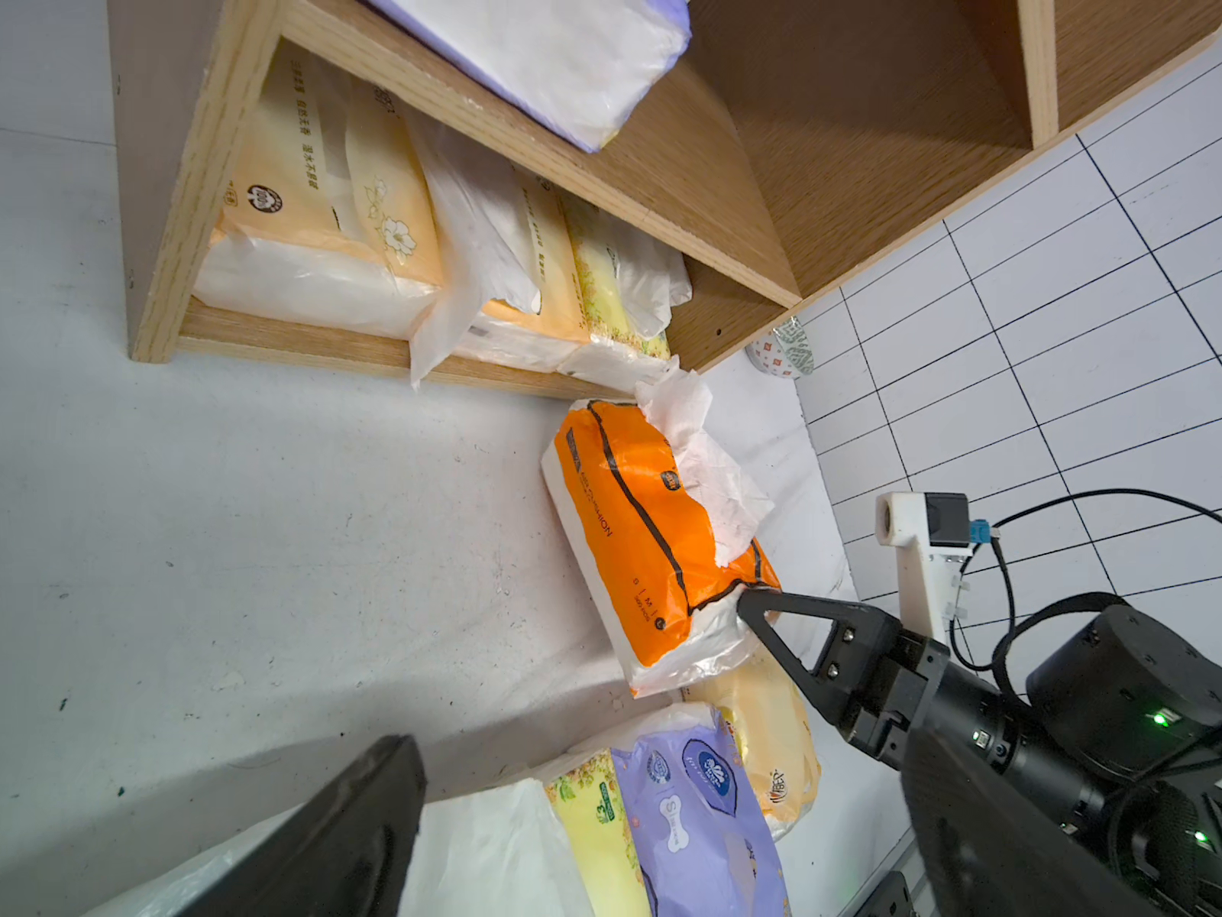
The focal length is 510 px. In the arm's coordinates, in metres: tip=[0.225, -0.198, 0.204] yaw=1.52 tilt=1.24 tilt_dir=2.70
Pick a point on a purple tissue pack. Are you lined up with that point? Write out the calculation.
Purple tissue pack: pixel (702, 835)
Going straight down, the gripper lands at: (282, 793)
Gap right in the picture ≈ 0.177 m
Gap up in the picture ≈ -0.013 m
Picture right, in the arm's axes = (cos(yaw), sin(yaw)) = (cos(1.52), sin(1.52)) = (0.051, 0.999)
Picture up, in the arm's axes = (-sin(yaw), cos(yaw)) = (-0.999, 0.051)
Move = gap right × picture right + gap up × picture up = 0.177 × (0.051, 0.999) + (-0.013) × (-0.999, 0.051) = (0.022, 0.176) m
Goal = tip + move = (0.225, -0.198) + (0.022, 0.176) = (0.247, -0.022) m
Distance to move = √(0.022² + 0.176²) = 0.177 m
Lined up (within 0.02 m)? 0.177 ≥ 0.02, so no
